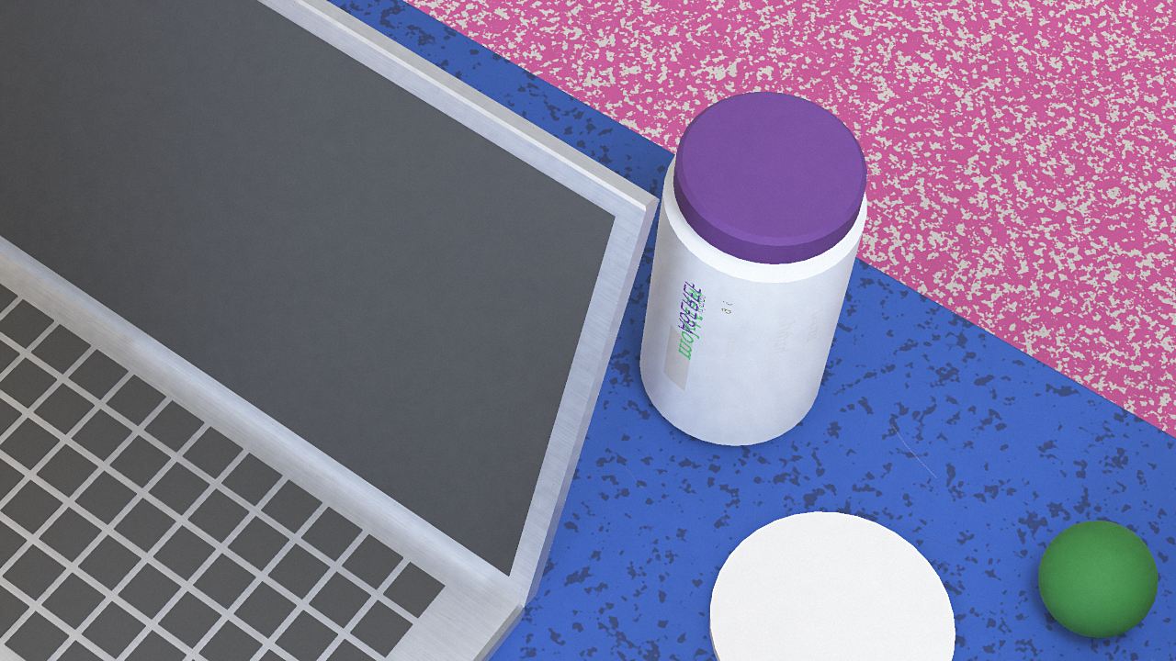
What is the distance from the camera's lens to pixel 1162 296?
1896 millimetres

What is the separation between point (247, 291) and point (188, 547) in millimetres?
97

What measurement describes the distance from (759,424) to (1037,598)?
0.122m

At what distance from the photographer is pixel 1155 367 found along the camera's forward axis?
1.855 meters

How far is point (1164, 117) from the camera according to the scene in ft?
6.578

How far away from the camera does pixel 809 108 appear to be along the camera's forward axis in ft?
2.448

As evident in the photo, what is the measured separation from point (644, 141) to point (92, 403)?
0.842ft

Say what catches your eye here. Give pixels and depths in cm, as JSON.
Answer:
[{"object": "ball", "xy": [1098, 578], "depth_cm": 76.5}]

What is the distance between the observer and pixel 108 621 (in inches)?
30.14

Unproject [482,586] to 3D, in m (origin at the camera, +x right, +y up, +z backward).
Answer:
(-0.038, -0.093, -0.782)

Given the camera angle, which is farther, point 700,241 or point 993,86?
point 993,86

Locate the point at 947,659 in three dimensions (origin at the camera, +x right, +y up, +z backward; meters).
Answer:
(0.131, -0.120, -0.784)

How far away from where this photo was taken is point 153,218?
782 millimetres

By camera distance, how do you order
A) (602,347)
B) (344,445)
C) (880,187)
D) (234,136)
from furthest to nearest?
(880,187) → (344,445) → (234,136) → (602,347)

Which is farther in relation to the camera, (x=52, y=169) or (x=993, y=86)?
(x=993, y=86)

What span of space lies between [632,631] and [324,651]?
11.3 cm

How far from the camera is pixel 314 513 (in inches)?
31.26

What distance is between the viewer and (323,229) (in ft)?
2.404
